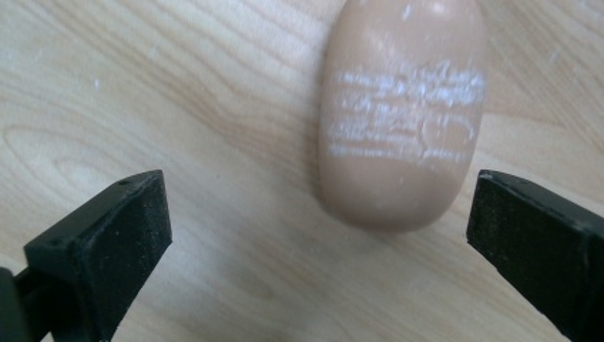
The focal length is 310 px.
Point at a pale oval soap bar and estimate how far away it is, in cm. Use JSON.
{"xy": [405, 81], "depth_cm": 9.7}
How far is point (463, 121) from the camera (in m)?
0.100
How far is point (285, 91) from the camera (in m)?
0.120
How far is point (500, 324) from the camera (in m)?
0.144
